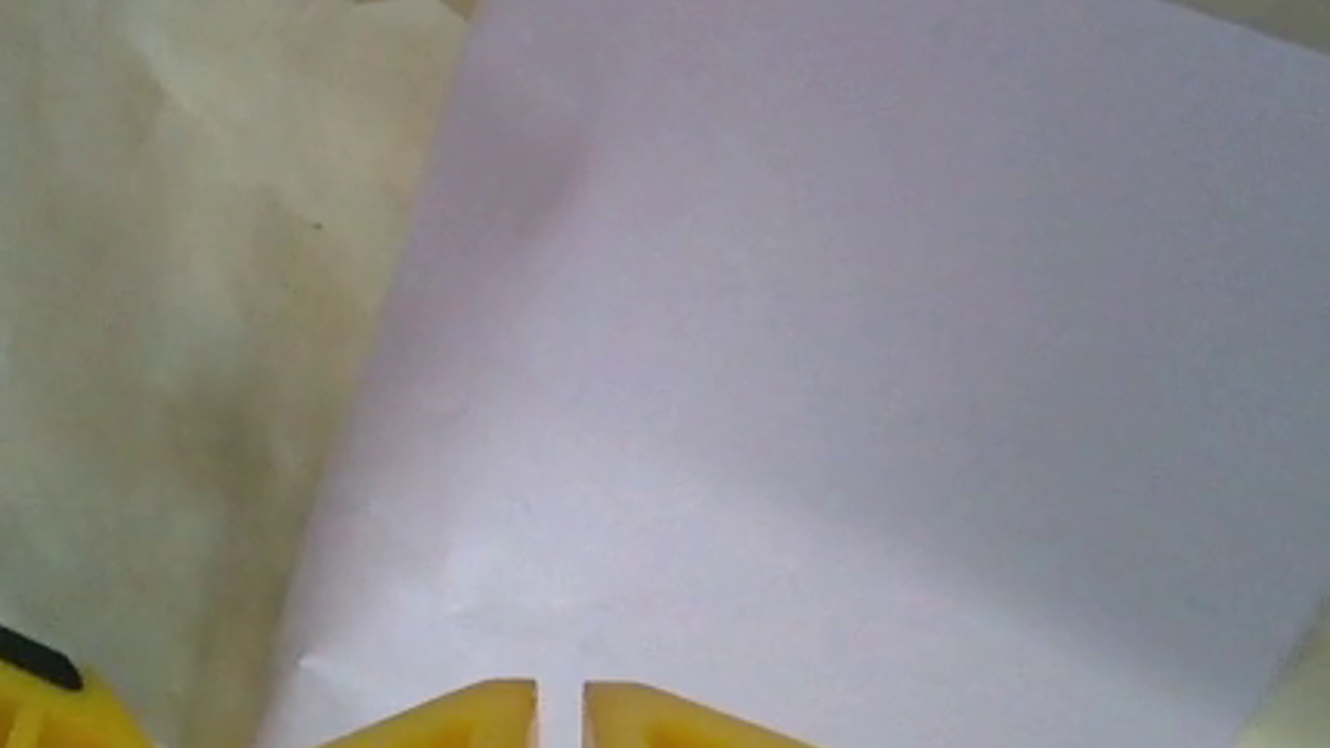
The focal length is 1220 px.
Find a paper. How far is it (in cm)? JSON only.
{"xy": [923, 338], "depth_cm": 12.0}
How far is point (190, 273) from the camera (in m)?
0.18
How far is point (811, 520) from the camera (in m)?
0.13
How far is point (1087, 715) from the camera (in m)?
0.11
